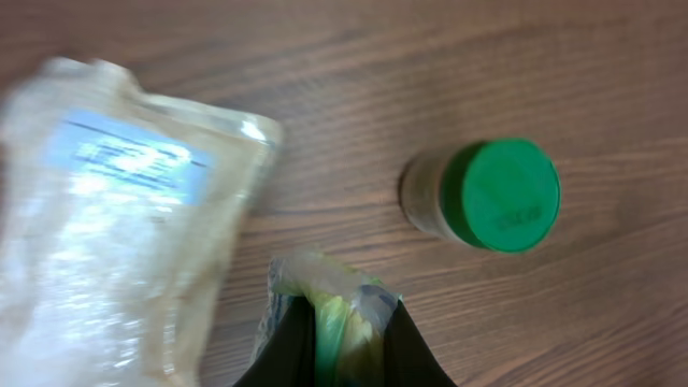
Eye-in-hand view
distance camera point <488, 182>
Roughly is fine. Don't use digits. nineteen centimetres
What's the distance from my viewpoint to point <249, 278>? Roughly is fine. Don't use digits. twenty-four centimetres
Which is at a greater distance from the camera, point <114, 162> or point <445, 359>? point <445, 359>
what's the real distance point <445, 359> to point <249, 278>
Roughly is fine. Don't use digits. seventeen centimetres
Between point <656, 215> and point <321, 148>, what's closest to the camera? point <321, 148>
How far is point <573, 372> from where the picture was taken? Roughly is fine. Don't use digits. thirty-one centimetres
